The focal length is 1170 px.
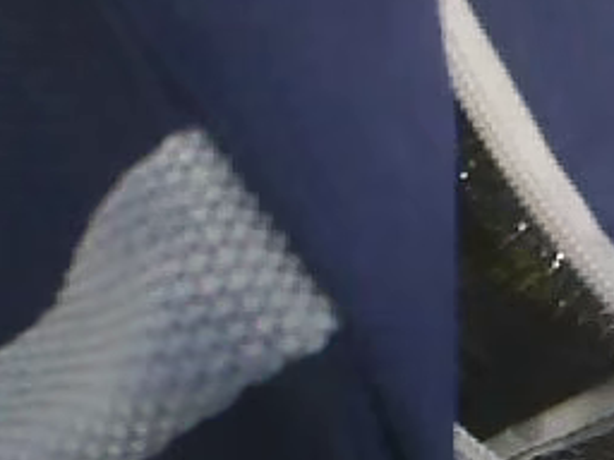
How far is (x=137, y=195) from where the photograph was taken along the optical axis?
0.313ft

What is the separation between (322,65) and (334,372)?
0.02m

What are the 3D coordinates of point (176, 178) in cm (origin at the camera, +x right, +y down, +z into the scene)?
(-1.0, -0.4, 9.4)

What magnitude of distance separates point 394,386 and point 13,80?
0.139 ft

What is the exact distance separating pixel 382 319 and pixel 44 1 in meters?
0.04

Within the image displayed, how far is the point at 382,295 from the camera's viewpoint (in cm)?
9.3

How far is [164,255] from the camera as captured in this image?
0.09m

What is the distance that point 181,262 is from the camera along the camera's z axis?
0.09m

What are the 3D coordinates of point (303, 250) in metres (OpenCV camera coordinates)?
(0.000, 0.002, 0.092)

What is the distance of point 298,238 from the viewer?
0.09 meters

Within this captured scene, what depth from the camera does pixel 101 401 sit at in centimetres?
9.7

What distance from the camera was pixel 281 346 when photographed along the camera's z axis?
92 mm

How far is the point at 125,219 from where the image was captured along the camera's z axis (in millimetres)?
96

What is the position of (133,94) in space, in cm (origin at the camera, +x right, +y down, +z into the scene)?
(-1.4, -1.1, 9.9)

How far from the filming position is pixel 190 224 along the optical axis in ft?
0.30
